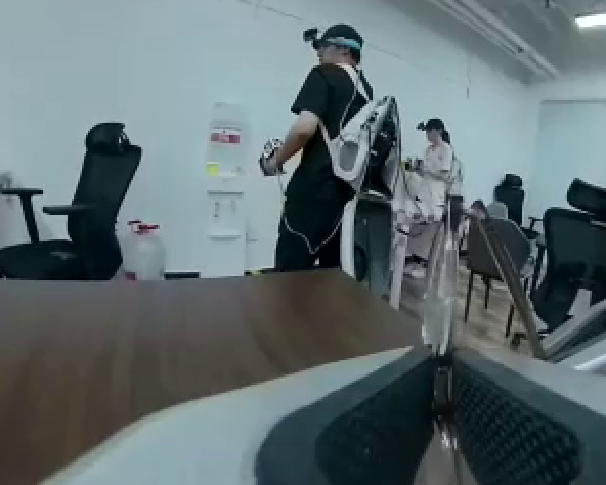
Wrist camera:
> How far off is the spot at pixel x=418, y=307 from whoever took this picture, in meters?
~2.230 m
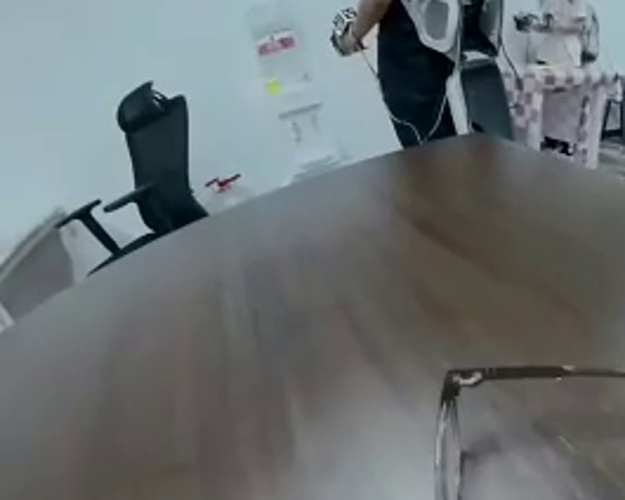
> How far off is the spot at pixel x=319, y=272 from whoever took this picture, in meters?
~0.347 m
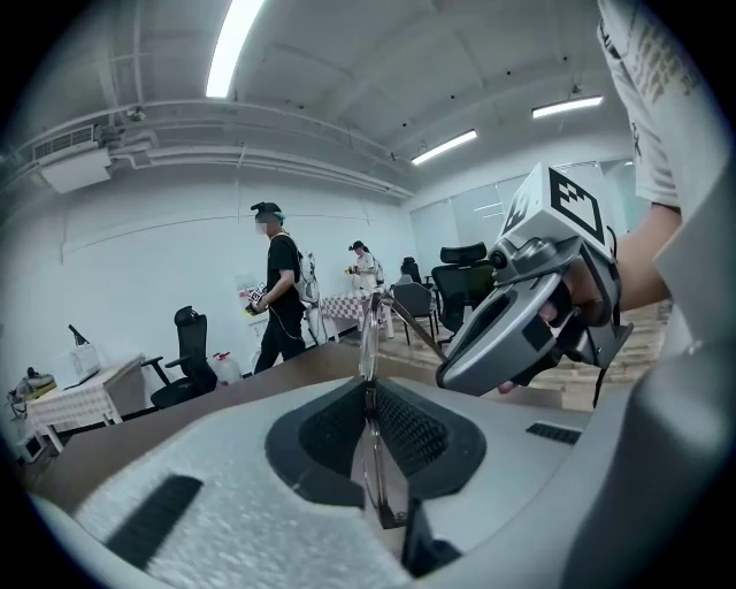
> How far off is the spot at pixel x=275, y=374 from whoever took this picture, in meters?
~0.536 m
